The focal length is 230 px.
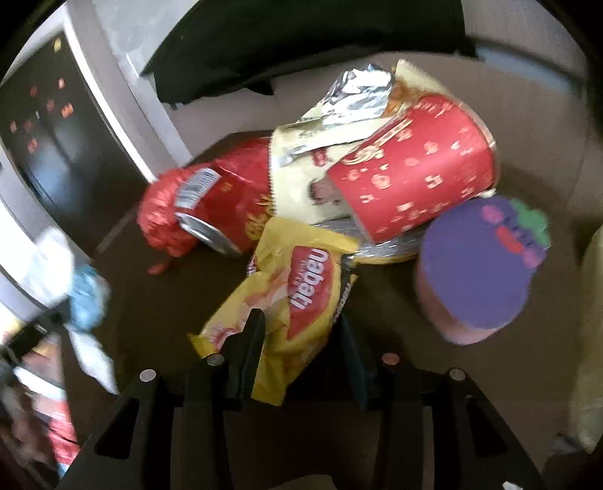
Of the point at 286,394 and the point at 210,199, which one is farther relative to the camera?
the point at 210,199

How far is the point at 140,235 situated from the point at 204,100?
0.351 m

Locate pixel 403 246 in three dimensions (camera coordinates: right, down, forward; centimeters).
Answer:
(6.1, -0.5, 12.7)

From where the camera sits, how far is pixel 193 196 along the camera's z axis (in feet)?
0.449

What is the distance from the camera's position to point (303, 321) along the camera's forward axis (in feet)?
0.346

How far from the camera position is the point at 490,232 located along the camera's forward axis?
0.090 meters

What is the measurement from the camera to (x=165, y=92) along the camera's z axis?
385mm

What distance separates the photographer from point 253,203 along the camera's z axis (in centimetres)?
15.7

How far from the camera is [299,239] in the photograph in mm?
127

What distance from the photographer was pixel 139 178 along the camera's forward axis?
1.644 metres

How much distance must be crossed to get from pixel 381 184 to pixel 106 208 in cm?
229.2

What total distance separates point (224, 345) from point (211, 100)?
50.7cm

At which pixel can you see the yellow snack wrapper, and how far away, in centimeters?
(298, 298), 11.1 centimeters

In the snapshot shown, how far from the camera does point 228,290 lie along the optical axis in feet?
0.530

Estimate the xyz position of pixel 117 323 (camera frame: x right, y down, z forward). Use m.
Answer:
(-0.188, 0.070, 0.176)

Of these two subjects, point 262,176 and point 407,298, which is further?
point 262,176

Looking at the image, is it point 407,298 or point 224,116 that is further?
point 224,116

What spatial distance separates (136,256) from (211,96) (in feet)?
1.103
